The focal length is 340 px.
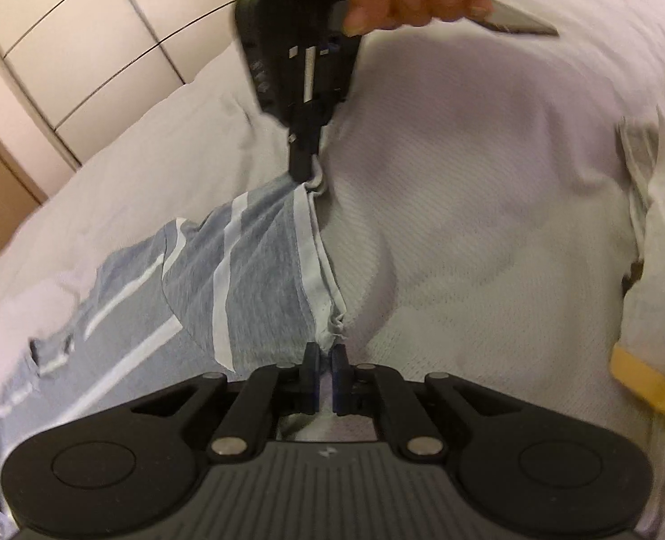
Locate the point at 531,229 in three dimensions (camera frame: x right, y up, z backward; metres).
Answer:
(0.090, 0.018, -0.132)

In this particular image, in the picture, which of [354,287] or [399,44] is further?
[399,44]

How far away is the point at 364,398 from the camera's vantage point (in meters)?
0.10

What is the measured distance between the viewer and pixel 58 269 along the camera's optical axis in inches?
13.03

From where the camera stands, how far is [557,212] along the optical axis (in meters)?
0.13

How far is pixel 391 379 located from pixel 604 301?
96mm

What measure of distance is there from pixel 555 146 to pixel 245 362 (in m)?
0.19

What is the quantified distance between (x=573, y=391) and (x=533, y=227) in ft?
0.24

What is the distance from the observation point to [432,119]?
0.545 ft

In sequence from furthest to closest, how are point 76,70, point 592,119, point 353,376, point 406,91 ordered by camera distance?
point 76,70 → point 406,91 → point 592,119 → point 353,376

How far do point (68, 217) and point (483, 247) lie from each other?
2.035 ft

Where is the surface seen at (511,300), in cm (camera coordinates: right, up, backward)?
(7.3, -1.2, -12.3)

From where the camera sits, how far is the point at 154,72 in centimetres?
133.1

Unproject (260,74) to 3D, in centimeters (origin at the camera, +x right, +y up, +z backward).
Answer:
(-3.4, 9.4, -13.8)

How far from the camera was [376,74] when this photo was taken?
0.19 metres

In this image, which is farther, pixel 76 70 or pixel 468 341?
pixel 76 70

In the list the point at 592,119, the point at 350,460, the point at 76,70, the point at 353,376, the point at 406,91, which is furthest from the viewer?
the point at 76,70

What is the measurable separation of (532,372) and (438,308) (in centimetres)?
4.8

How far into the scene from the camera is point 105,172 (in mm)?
496

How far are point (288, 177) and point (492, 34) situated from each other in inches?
6.87

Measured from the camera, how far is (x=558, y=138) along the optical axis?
0.14 meters

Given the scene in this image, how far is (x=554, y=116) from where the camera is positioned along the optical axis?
0.14 meters
